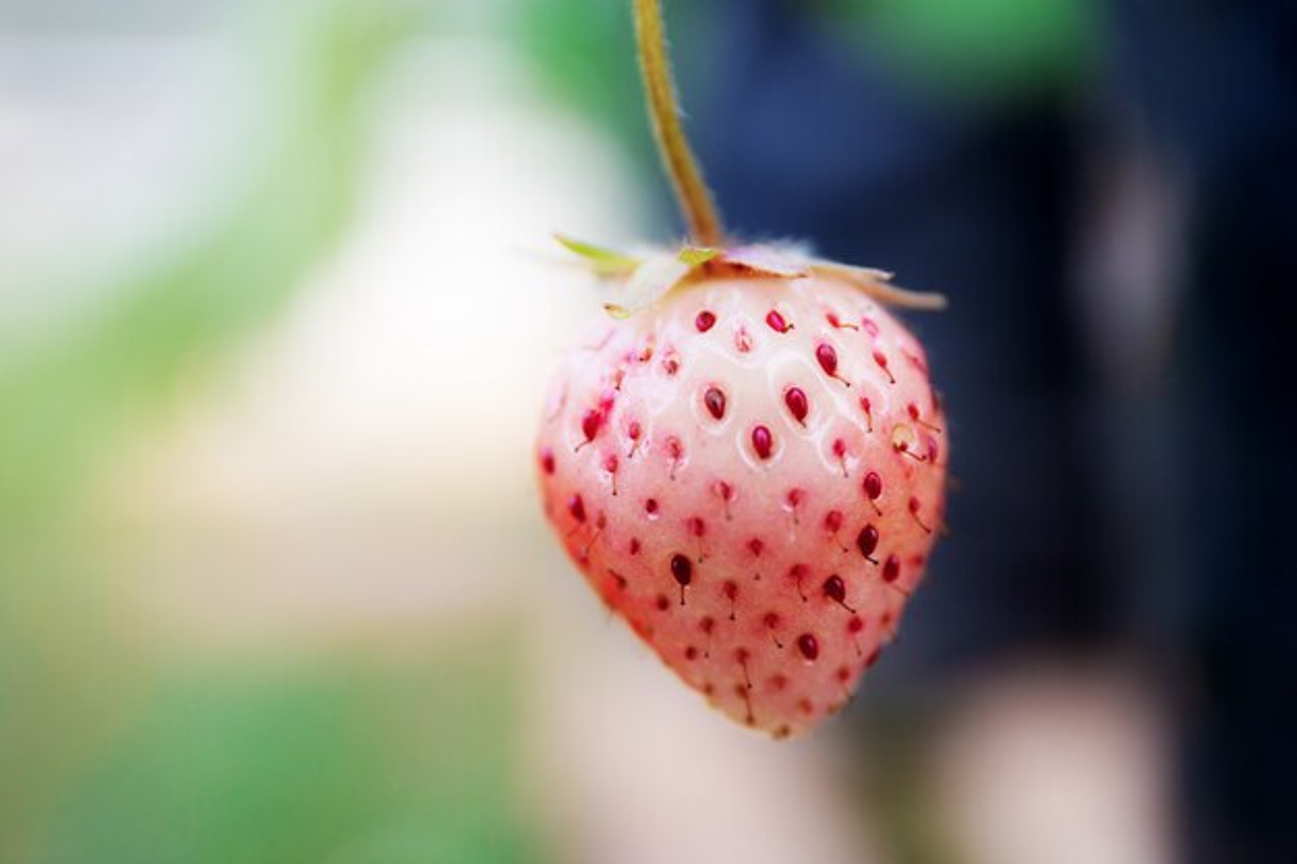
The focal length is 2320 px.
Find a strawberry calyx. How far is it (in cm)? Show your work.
Position in the image: (734, 264)
Endpoints: (556, 239), (945, 301)
Apparent span = √((945 − 556)² + (301 − 239)²) = 394 px
True span ≈ 1.9 cm
Depth = focal length × true span ÷ apparent span = 2320 × 1.9 ÷ 394 = 11.2 cm
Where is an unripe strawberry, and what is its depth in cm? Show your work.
Position in the image: (751, 483)
Endpoints: (709, 264), (800, 728)
Apparent span = √((800 − 709)² + (728 − 264)²) = 473 px
True span ≈ 2.3 cm
Depth = focal length × true span ÷ apparent span = 2320 × 2.3 ÷ 473 = 11.3 cm
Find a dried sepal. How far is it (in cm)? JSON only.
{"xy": [647, 284], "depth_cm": 11.3}
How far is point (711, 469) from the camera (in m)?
0.108
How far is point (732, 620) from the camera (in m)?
0.112
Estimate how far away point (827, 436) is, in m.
0.110
